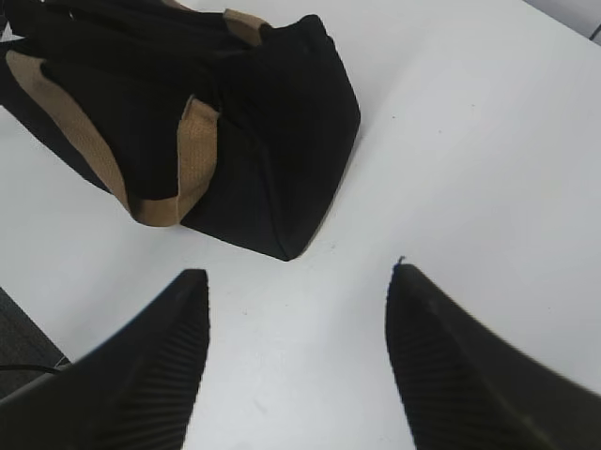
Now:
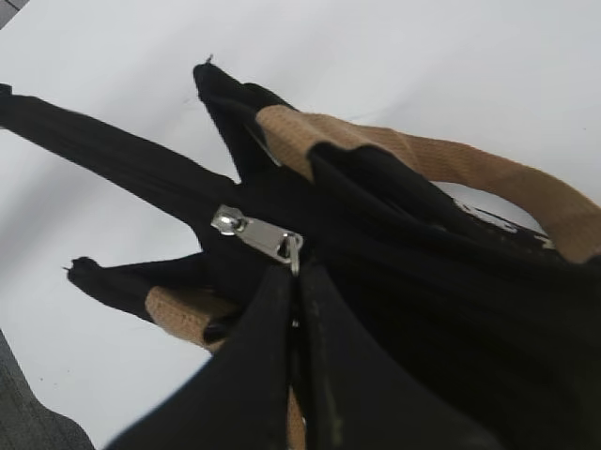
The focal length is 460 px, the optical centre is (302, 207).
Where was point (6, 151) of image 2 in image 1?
out of view
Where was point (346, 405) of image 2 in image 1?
on the gripper
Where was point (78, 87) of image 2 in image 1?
out of view
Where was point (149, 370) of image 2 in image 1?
[23, 200]
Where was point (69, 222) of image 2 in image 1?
out of view
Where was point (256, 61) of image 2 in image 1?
out of view
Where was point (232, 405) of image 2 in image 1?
on the gripper
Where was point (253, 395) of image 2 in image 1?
on the gripper
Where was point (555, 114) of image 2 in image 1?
[294, 14]
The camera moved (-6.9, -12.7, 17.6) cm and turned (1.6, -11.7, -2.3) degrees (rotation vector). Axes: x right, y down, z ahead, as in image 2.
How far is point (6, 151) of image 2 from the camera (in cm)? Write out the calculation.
Match in image 1: out of view, so can't triangulate
Depth by eye: about 46.2 cm
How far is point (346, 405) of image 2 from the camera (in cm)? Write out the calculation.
Match in image 1: it moves with the camera, so can't triangulate
Depth by eye: about 6.4 cm
